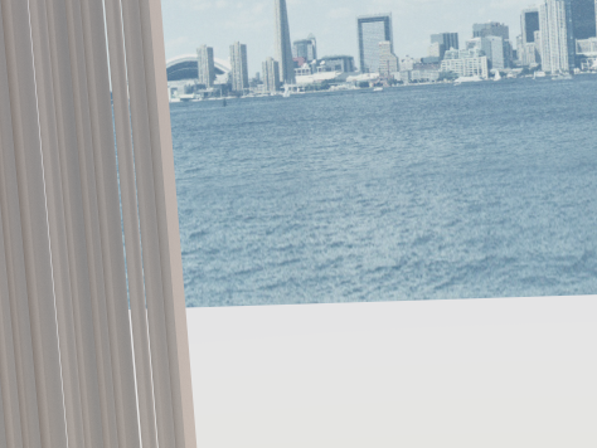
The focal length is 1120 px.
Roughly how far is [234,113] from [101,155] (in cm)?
3021

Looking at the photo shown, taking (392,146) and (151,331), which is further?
(392,146)

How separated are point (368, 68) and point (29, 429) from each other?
97.0 ft

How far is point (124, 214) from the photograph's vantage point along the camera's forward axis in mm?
1737

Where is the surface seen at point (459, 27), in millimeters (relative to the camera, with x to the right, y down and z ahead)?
(4355, -5354, 30206)

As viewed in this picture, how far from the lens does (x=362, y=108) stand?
102 feet

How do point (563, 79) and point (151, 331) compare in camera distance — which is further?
point (563, 79)

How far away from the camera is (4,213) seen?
1.68 meters

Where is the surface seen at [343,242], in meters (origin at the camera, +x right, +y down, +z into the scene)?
(1.26, 0.50, 31.60)

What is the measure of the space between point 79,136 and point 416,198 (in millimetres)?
29565

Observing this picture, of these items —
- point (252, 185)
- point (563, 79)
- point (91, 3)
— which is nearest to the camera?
point (91, 3)

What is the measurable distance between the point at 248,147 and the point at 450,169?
5716 mm

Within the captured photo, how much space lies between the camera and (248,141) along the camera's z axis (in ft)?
104

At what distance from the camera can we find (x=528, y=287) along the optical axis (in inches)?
1212

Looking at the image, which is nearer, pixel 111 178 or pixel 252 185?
pixel 111 178

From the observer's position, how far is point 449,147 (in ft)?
101

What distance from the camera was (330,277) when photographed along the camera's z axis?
3181cm

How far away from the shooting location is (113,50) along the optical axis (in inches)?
67.1

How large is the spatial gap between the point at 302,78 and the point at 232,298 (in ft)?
22.0

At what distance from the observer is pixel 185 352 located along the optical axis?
1822mm

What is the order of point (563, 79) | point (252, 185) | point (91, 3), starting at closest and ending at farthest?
point (91, 3) < point (563, 79) < point (252, 185)

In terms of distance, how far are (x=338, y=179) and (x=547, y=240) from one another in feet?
19.5

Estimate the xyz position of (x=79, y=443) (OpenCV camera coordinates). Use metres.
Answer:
(-0.34, 0.34, 1.76)
